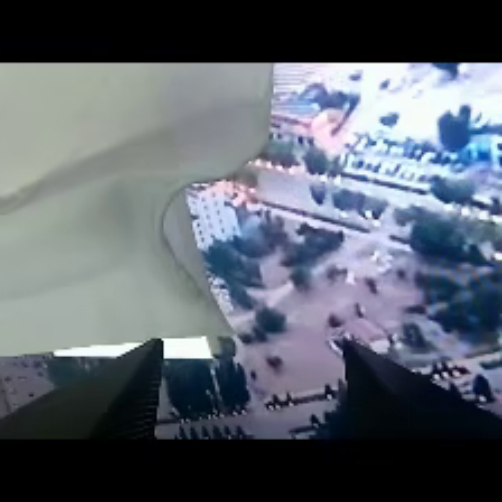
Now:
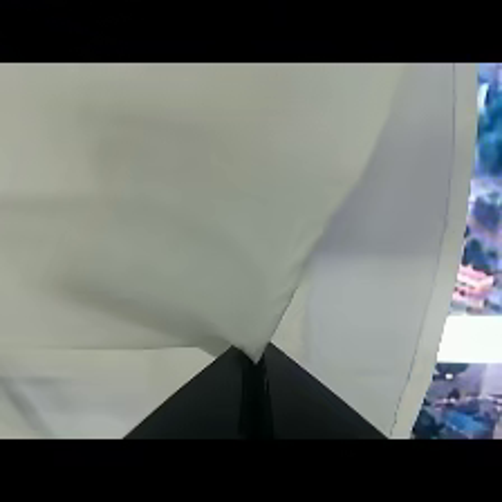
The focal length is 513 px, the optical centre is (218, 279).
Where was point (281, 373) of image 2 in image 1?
on the gripper
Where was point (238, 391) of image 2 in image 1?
on the gripper
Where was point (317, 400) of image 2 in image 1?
on the gripper
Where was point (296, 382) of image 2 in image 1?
on the gripper
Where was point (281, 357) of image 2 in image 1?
on the gripper
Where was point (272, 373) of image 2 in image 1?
on the gripper
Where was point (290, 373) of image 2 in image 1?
on the gripper
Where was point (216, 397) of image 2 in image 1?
on the gripper
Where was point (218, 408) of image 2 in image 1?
on the gripper
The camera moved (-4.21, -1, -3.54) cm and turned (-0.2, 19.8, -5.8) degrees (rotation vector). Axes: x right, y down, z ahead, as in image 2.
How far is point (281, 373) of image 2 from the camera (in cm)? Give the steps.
In image 1: it moves with the camera, so can't triangulate
Estimated depth: about 13.5 cm
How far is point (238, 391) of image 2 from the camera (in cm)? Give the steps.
In image 1: it moves with the camera, so can't triangulate
Estimated depth: about 12.6 cm
